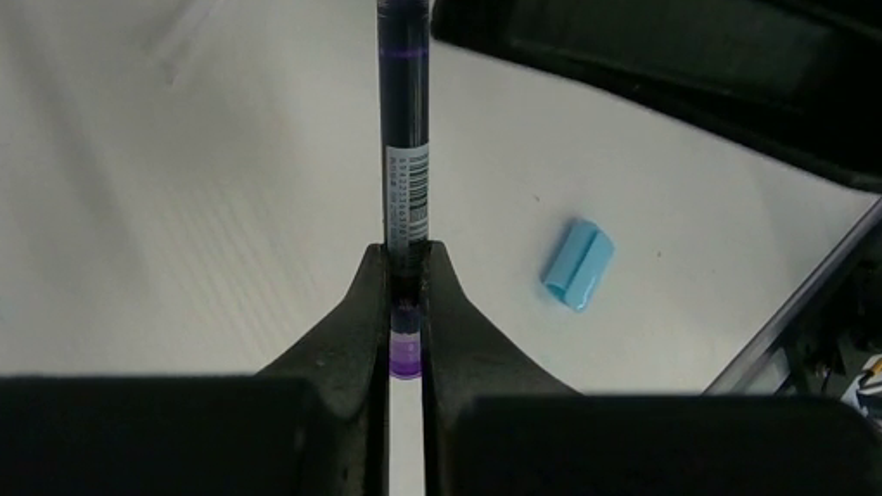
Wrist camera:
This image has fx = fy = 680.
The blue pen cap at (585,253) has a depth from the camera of 33 centimeters.
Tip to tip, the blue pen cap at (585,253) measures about 4 centimeters.
